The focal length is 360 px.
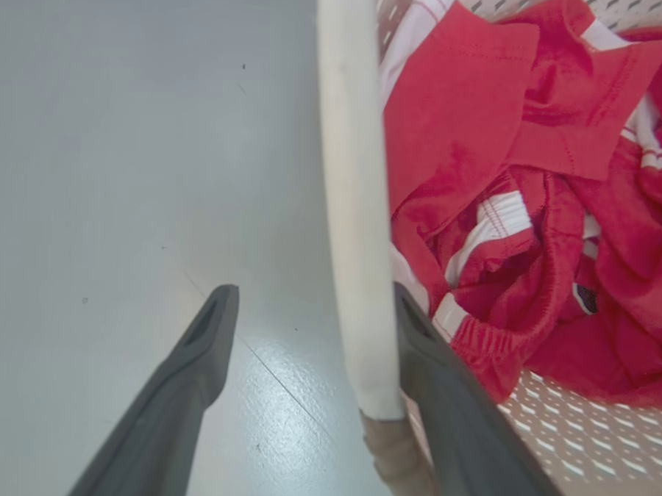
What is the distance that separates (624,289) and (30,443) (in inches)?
11.38

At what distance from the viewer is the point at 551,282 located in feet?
0.526

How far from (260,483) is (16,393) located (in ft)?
0.410

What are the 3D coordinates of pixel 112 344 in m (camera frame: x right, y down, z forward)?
(-0.106, 0.047, 0.168)

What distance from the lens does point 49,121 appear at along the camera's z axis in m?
0.156

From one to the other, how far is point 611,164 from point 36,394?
0.292 m

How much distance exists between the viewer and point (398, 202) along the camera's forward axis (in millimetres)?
151

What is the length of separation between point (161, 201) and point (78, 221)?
0.037 metres

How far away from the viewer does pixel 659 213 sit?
0.547 feet

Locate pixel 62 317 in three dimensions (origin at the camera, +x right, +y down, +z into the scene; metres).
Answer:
(-0.125, 0.032, 0.160)

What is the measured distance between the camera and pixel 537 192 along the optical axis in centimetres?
16.3

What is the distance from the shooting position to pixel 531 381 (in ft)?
0.577

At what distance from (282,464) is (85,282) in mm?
130

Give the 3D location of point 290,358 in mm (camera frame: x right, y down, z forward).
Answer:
(-21, 57, 182)

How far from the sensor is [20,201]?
152 millimetres

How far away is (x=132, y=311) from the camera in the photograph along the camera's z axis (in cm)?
17.0

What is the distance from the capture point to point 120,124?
16.3cm

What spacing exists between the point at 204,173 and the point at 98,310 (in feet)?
0.272
